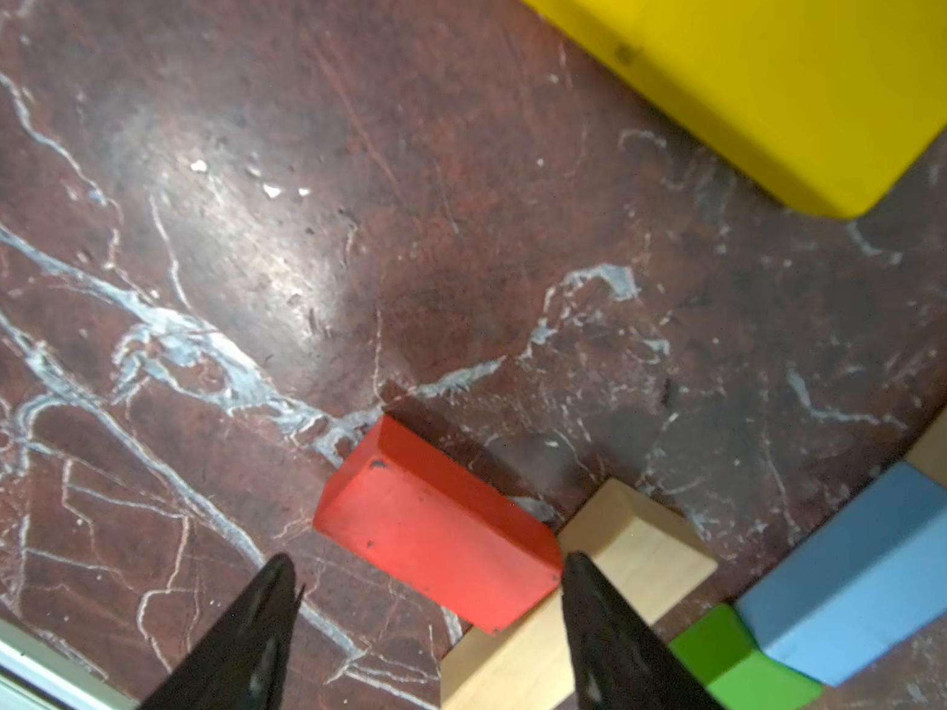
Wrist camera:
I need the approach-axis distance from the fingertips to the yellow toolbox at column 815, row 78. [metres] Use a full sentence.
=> The yellow toolbox at column 815, row 78 lies ahead of the gripper tips, along the gripper axis, by 0.012 metres.
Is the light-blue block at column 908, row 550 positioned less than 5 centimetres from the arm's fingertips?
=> no
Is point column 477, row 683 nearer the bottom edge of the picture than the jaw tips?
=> Yes.
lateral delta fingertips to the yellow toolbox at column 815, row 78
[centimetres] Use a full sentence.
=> In the left-right direction, the yellow toolbox at column 815, row 78 is displaced from the claw by 6.0 centimetres right.
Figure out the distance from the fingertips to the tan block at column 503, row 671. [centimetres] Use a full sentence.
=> Distance from the claw tips to the tan block at column 503, row 671 is estimated at 5.4 centimetres.
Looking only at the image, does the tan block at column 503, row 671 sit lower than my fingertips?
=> Yes.
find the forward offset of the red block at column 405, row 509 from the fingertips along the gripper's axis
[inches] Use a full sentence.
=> The along-axis distance from the fingertips to the red block at column 405, row 509 works out to 0.3 inches.
